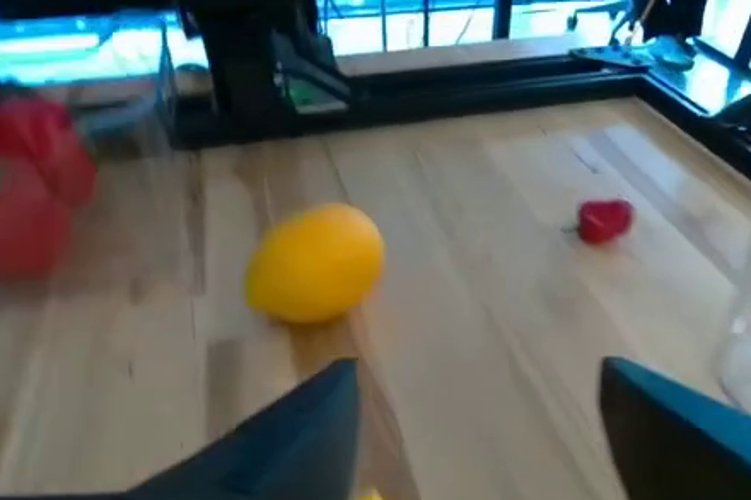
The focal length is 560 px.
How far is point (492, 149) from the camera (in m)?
0.464
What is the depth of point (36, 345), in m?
0.294
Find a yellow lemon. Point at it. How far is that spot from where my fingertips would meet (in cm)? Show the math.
Where the fingertips would meet: pixel (493, 382), depth ≈ 10.9 cm
Yellow lemon: pixel (318, 258), depth ≈ 28.5 cm
Ahead = object depth − fingertip depth = 28.5 − 10.9 = 17.6 cm
Right of the fingertips ≈ -7.2 cm
Down from the fingertips ≈ -3.3 cm
Total distance = √(ahead² + right² + down²) = √(17.6² + (-7.2)² + (-3.3)²) = 19.3 cm
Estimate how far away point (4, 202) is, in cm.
29.1
